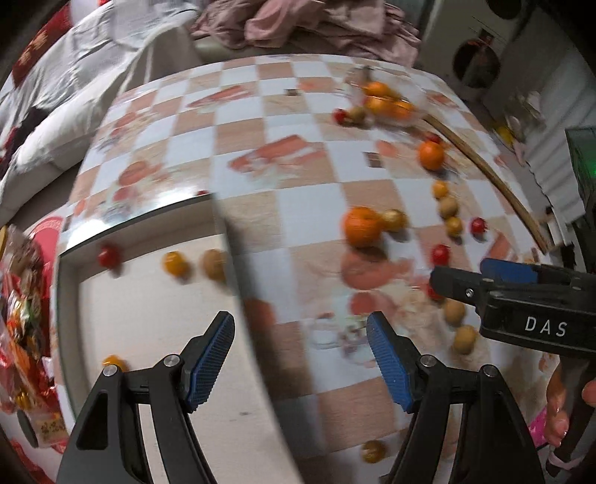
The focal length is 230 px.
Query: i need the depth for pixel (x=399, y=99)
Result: Maybe 28.0 cm.
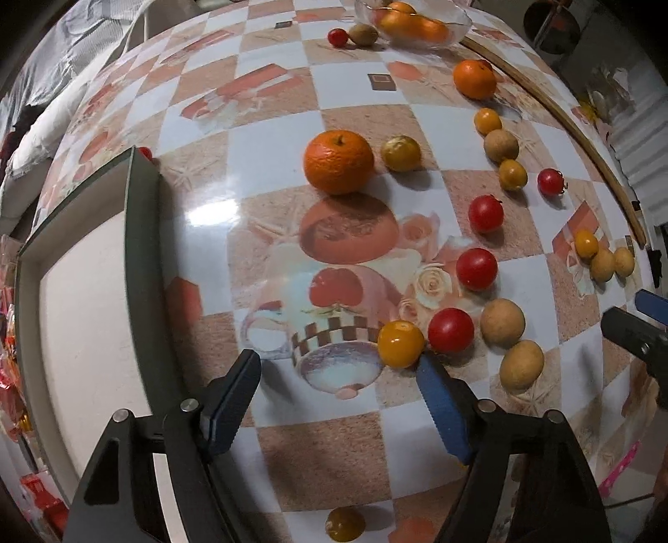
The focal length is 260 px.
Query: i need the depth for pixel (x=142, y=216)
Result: Maybe 11.4 cm.
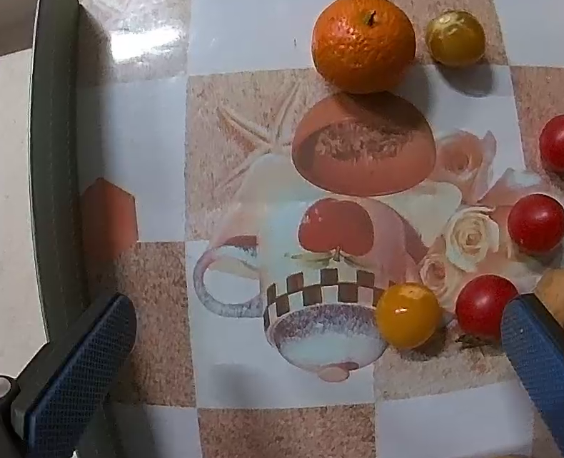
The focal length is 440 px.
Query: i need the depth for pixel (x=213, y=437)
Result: Maybe 15.5 cm.
